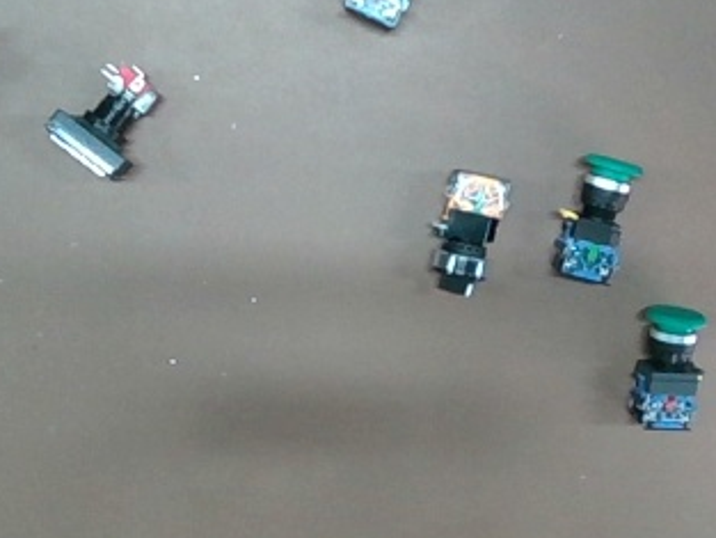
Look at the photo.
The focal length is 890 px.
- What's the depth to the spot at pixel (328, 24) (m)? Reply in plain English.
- From the look of it, the spot at pixel (328, 24) is 0.547 meters from the camera.
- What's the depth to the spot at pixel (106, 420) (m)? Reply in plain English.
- From the look of it, the spot at pixel (106, 420) is 0.583 meters from the camera.
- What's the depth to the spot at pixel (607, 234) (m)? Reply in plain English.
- From the look of it, the spot at pixel (607, 234) is 0.552 meters from the camera.
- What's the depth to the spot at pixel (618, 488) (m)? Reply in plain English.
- From the look of it, the spot at pixel (618, 488) is 0.606 meters from the camera.
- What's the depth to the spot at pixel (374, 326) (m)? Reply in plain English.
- From the look of it, the spot at pixel (374, 326) is 0.580 meters from the camera.
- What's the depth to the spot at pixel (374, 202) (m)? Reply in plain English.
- From the look of it, the spot at pixel (374, 202) is 0.567 meters from the camera.
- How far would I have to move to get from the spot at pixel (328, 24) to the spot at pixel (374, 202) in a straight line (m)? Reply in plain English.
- The spot at pixel (328, 24) and the spot at pixel (374, 202) are 0.114 meters apart.
